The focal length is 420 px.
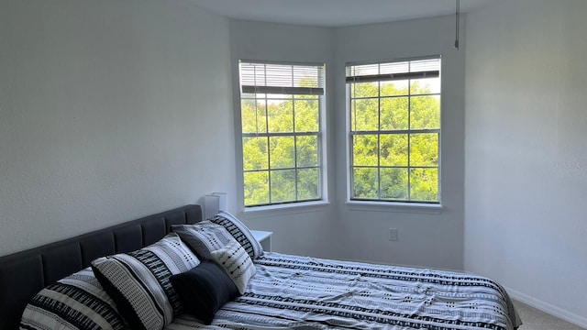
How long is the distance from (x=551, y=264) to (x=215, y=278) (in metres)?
2.57

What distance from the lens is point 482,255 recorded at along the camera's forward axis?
12.6 feet

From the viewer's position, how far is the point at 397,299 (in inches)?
88.3

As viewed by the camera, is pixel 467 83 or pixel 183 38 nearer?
pixel 183 38

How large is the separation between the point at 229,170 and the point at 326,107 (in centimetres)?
118

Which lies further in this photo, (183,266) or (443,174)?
(443,174)

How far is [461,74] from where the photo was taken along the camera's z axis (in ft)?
12.8

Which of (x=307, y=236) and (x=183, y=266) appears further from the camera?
(x=307, y=236)

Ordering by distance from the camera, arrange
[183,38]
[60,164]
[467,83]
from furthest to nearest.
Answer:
1. [467,83]
2. [183,38]
3. [60,164]

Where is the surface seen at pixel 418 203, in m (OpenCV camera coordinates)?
(1.24, 0.38, 4.17)

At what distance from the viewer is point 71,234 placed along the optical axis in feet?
7.70

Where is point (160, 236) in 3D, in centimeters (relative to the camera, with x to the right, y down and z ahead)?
(-88, 47, 279)

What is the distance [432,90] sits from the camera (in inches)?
159

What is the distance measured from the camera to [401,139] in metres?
4.17

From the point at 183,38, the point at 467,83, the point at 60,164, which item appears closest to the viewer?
the point at 60,164

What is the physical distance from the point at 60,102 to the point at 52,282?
94cm

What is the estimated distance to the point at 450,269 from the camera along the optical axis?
410cm

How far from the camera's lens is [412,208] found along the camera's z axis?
4.15 meters

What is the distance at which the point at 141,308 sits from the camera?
1937mm

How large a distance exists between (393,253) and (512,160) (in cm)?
145

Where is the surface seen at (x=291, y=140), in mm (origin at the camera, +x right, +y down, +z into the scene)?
(-23, -242, 4203)

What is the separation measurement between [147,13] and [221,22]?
908 millimetres

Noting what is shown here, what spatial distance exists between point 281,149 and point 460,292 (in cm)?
229
